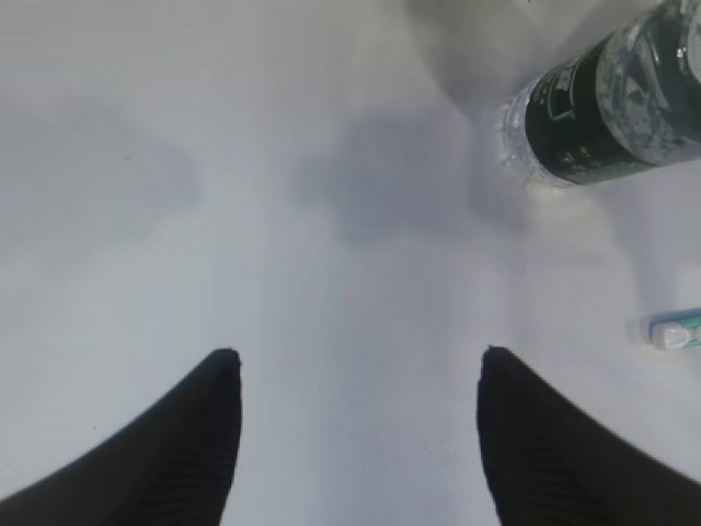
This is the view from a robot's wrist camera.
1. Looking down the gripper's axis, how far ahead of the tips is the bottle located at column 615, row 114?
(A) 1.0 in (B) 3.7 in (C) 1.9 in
(B) 3.7 in
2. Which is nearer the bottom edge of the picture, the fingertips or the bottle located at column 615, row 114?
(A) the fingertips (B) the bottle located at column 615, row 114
(A) the fingertips
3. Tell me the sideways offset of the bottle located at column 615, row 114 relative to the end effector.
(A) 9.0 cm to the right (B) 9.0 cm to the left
(A) 9.0 cm to the right
